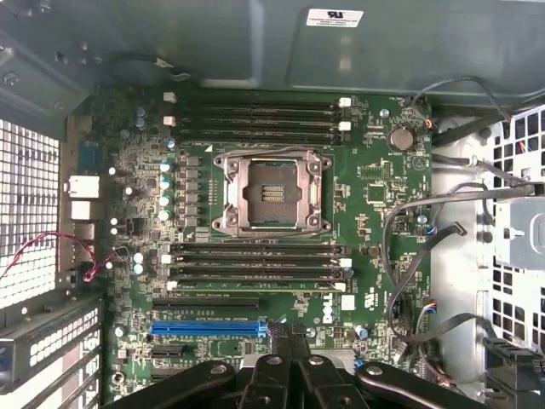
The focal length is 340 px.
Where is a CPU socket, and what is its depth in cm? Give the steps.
Location: (271, 187)
Opposite edges: (224, 191), (321, 193)
Apparent span = sqrt((321 - 224)**2 + (193 - 191)**2) = 97 px
Real span ~ 8.5 cm
Distance = focal length * real span / apparent span = 340 * 8.5 / 97 = 29.8 cm
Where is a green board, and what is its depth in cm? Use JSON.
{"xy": [371, 178], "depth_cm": 30.4}
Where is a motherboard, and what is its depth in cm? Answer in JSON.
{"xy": [250, 199], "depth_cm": 29.6}
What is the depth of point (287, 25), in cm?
20.1
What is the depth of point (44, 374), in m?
0.211
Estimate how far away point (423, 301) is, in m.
0.301
